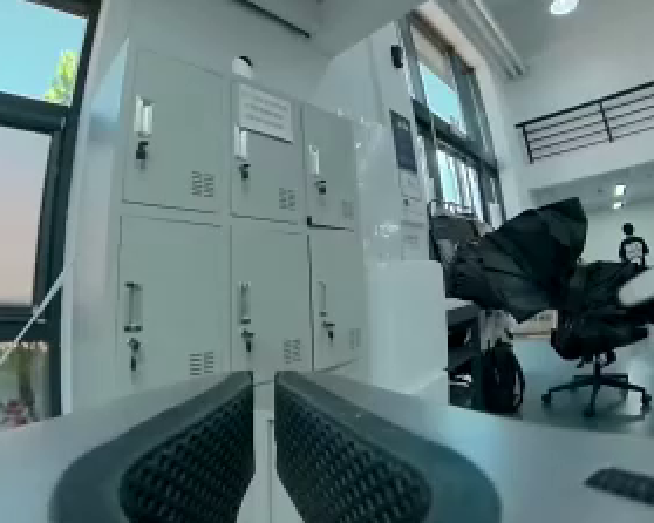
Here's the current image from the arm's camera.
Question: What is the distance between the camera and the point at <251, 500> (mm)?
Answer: 817 mm or so.

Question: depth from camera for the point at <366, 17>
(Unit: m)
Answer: Maybe 1.880 m.

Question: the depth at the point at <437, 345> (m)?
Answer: Looks like 1.673 m.

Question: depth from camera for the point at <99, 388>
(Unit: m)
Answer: Approximately 0.678 m.

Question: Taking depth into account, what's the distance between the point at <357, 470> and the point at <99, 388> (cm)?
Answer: The distance is about 81.7 cm.

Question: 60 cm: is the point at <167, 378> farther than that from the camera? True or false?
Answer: true

